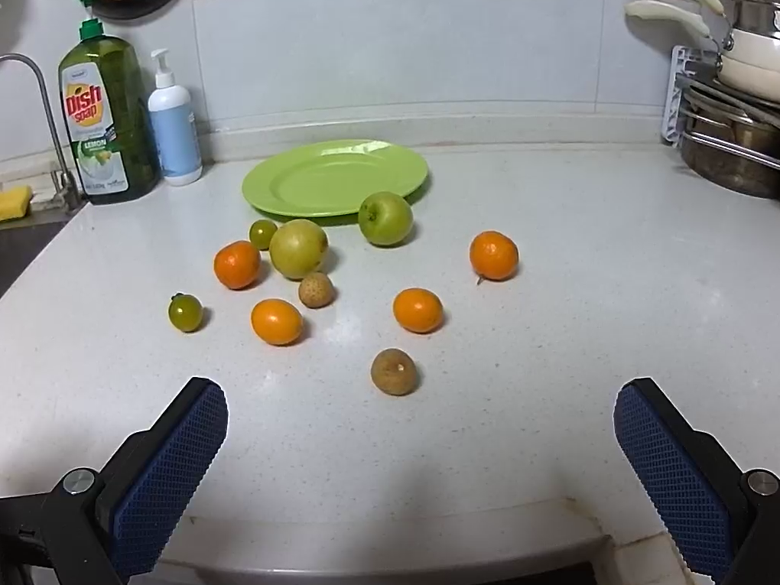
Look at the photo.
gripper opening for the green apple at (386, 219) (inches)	2.0
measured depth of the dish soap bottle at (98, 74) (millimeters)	451
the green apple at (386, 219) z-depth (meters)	0.410
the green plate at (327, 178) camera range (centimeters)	56.5
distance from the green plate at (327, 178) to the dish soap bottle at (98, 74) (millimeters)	328
